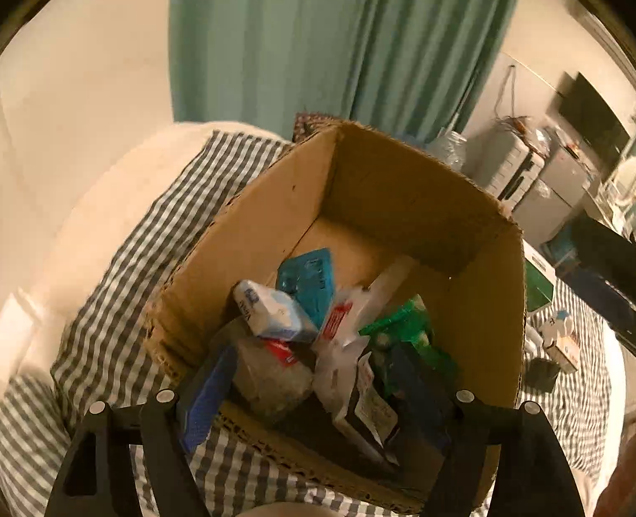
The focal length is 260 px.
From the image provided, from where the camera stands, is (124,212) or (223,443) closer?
(223,443)

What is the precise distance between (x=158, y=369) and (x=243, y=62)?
2.570ft

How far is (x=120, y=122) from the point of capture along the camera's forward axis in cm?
29.1

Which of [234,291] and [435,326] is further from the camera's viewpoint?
[435,326]

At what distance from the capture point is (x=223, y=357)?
91 millimetres

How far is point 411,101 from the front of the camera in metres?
1.525

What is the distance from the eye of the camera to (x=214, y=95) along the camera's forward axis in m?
0.566

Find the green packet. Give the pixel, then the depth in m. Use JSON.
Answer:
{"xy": [408, 325], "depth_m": 0.213}

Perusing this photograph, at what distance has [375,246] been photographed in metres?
0.326

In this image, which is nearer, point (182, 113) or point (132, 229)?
point (132, 229)

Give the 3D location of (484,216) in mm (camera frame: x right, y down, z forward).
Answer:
(172, -46, 224)

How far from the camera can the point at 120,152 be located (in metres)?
0.323

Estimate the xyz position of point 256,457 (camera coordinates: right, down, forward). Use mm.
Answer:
(-57, 180, 179)

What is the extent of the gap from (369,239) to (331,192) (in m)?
0.079

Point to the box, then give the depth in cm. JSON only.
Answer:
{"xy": [257, 225], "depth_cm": 19.3}

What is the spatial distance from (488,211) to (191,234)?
343mm

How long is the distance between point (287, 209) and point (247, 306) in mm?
98

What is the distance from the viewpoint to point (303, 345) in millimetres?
228

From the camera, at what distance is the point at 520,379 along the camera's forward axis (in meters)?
0.116
